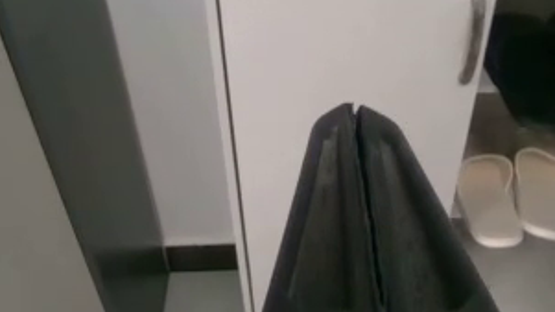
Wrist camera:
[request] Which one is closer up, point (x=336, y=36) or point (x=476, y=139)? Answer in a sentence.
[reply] It looks like point (x=336, y=36) is nearer.
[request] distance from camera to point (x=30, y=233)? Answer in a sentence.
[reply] It's 70.0 cm away.
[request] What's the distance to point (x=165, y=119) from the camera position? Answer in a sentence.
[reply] The depth is 93.0 cm.
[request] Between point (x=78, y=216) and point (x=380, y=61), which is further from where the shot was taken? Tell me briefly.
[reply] Point (x=78, y=216).
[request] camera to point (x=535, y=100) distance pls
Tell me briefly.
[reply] About 61.6 cm from the camera.
